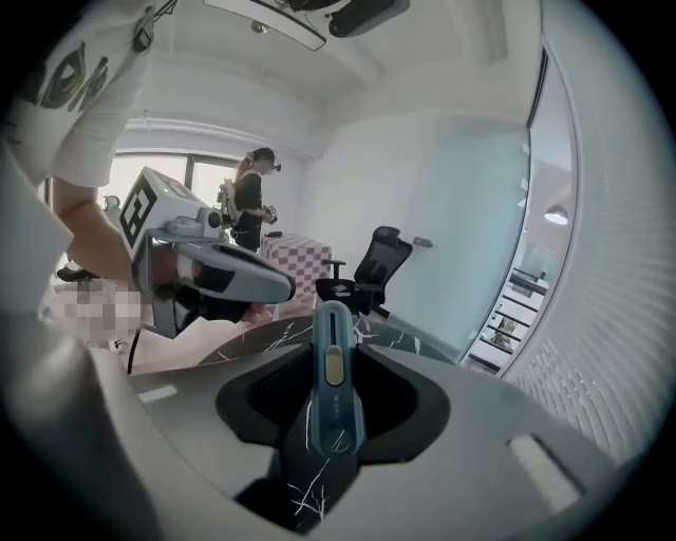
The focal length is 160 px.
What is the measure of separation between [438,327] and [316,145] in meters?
3.163

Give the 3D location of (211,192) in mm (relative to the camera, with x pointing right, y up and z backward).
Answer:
(-1998, 1191, -2008)

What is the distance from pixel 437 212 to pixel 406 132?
3.348 feet

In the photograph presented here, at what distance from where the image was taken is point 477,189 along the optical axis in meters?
1.055

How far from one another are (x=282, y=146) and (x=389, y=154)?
1811 mm

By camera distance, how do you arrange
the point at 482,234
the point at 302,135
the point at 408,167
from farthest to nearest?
the point at 302,135 → the point at 408,167 → the point at 482,234

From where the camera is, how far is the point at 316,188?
2586 mm

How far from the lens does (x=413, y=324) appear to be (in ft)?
5.395

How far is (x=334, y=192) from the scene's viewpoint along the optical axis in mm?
2302

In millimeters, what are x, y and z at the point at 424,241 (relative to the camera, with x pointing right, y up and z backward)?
(849, 259, -1446)

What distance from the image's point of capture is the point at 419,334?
1606 millimetres

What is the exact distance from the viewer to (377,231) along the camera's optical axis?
161.2cm

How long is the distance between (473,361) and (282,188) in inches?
146.17

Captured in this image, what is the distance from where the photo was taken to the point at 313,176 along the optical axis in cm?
262.0

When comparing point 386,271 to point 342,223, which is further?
point 342,223

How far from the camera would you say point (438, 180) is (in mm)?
1288

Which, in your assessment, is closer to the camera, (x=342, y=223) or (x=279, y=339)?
(x=279, y=339)
